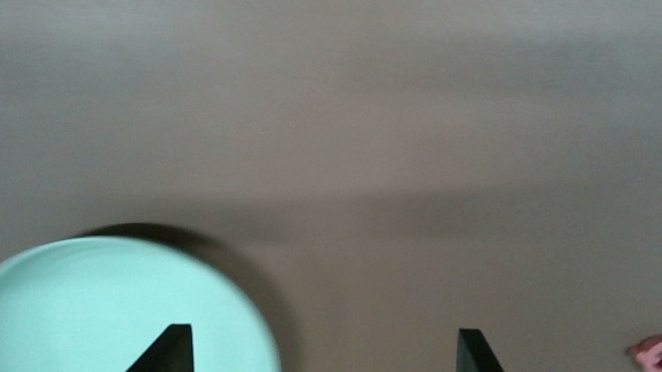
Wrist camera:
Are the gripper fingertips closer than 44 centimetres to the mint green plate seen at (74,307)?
yes

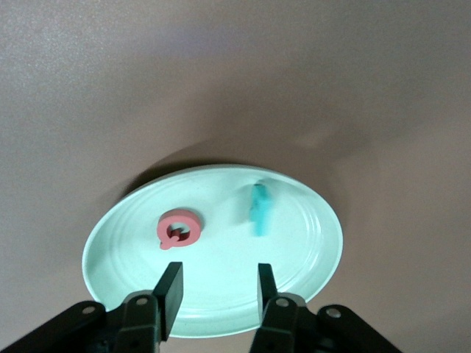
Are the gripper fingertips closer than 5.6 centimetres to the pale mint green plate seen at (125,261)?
no

